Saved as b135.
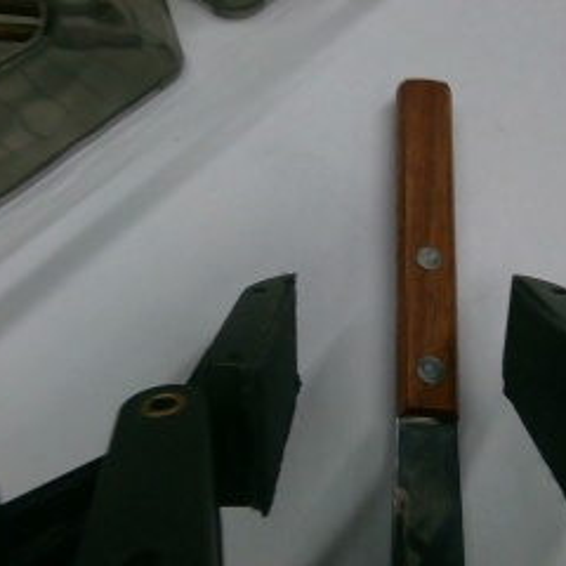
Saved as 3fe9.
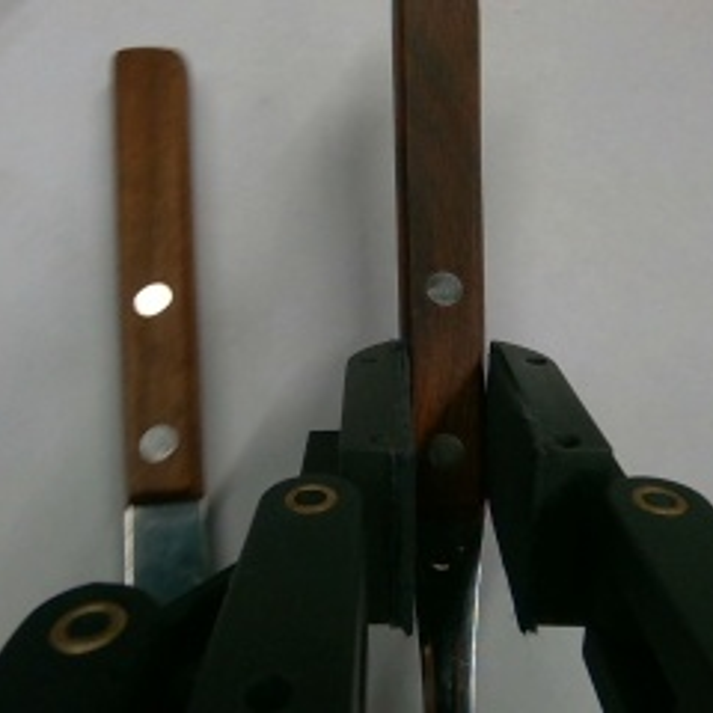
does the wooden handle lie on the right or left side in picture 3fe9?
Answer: Left
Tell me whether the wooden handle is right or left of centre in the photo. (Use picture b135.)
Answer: Right
